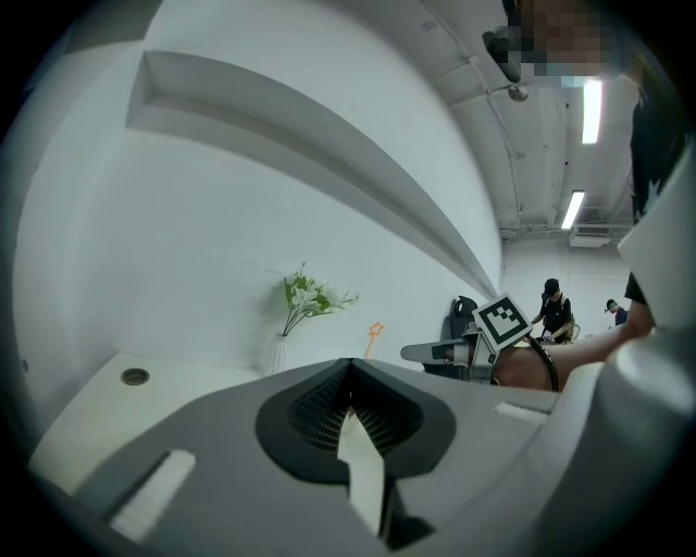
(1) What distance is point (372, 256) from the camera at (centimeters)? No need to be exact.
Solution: ~65cm
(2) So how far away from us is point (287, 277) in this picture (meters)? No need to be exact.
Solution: ~0.45m
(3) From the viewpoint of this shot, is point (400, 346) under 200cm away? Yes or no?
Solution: yes
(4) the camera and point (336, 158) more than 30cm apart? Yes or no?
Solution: yes
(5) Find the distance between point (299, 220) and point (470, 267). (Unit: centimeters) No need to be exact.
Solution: ~169cm
